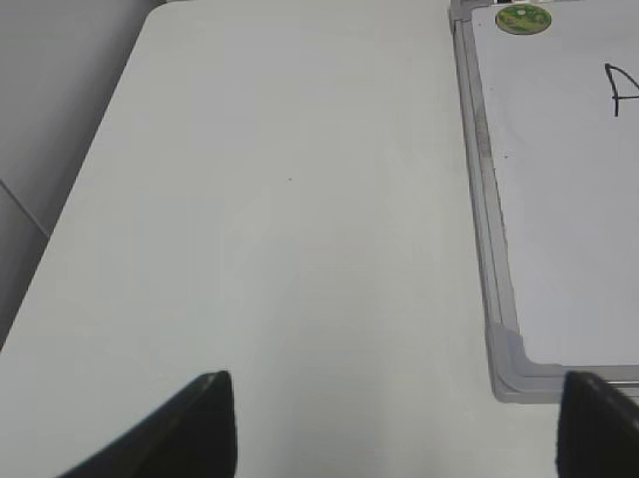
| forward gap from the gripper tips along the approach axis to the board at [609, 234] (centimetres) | 30.4 |
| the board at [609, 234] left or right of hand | right |
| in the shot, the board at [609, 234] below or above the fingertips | above |
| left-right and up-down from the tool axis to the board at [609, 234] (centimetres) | 16.7 right, 5.7 down |
